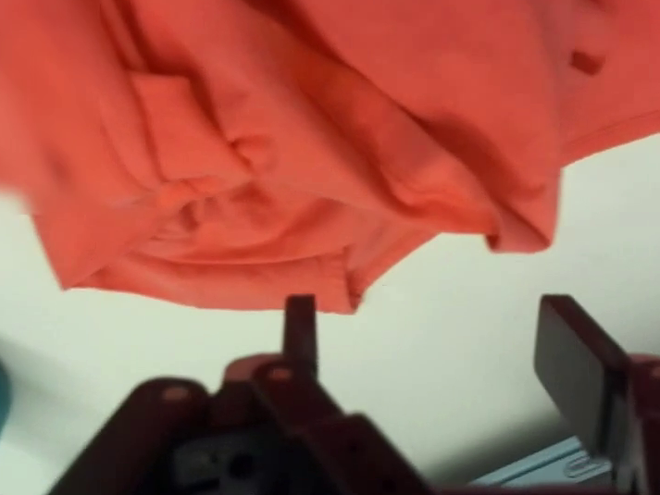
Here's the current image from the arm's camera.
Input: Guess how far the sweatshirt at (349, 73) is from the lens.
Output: Approximately 26.6 centimetres.
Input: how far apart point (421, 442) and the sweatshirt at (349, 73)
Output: Somewhere around 29.9 centimetres.
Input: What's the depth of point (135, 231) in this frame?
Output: Roughly 32.0 centimetres.
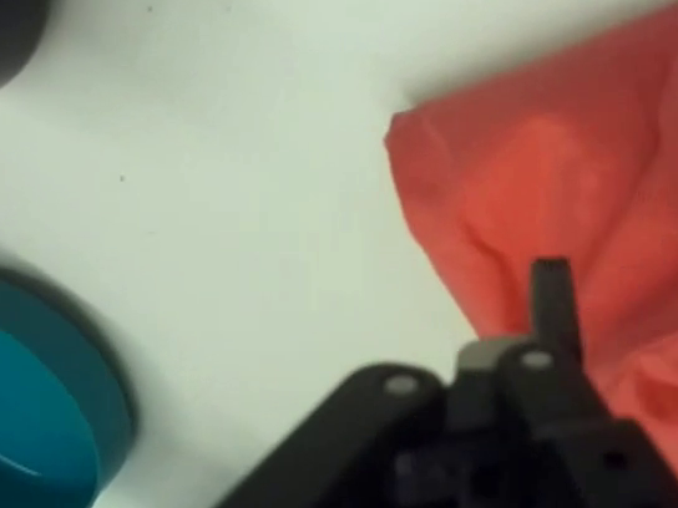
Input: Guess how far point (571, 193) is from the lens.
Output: Approximately 21.8 centimetres.
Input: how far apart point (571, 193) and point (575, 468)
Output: Somewhere around 13.4 centimetres.
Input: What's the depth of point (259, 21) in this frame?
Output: Roughly 27.5 centimetres.
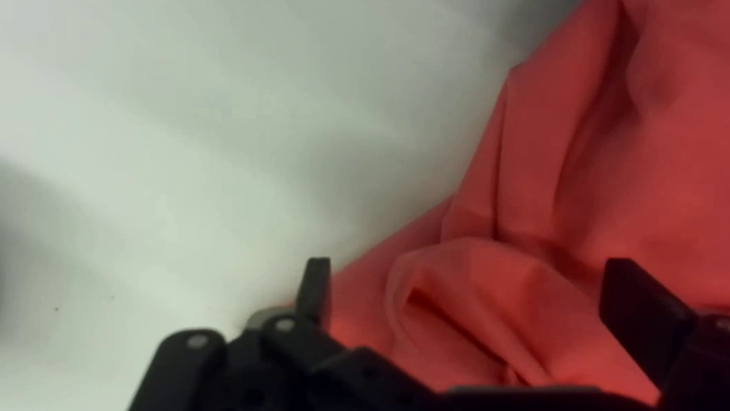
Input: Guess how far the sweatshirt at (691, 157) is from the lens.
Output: Approximately 17.4 centimetres.
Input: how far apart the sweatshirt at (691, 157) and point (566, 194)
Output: Somewhere around 4.3 centimetres.
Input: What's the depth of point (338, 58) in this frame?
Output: Roughly 21.8 centimetres.
